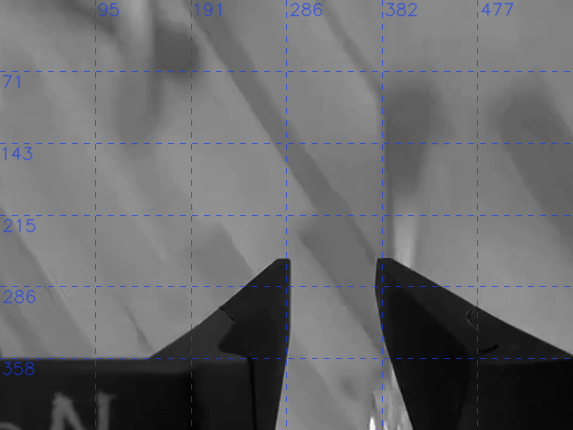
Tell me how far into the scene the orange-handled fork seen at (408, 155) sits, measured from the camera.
13.6 cm.
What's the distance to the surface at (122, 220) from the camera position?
20.6 cm.
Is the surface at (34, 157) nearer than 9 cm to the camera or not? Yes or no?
No.
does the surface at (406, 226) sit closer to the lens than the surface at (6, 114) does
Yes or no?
Yes.
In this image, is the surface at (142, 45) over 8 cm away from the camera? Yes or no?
Yes.
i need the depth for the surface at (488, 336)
6.4 cm.
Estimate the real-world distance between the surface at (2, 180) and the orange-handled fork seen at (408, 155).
23.9 cm.
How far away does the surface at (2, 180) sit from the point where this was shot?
24.2 cm.
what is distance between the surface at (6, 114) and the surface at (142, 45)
11.2 cm.
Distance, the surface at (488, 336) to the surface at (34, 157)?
24.3 cm.
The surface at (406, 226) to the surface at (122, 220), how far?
14.4 cm.
